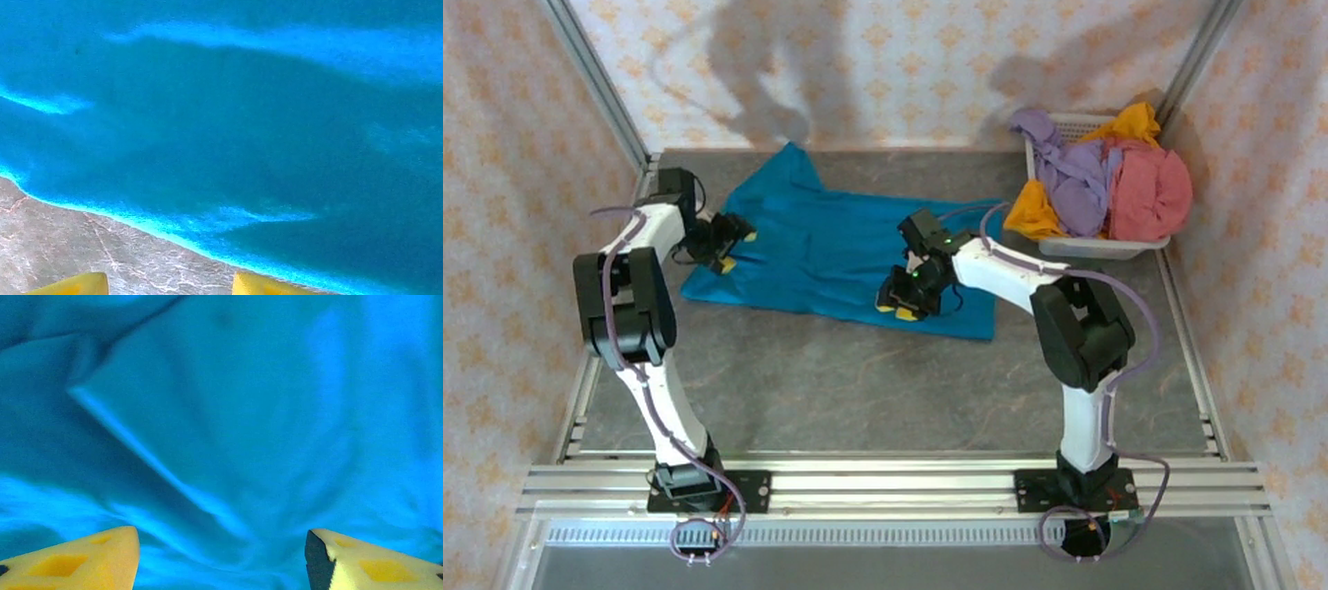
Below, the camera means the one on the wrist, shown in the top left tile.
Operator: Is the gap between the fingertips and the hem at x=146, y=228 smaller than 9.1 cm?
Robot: yep
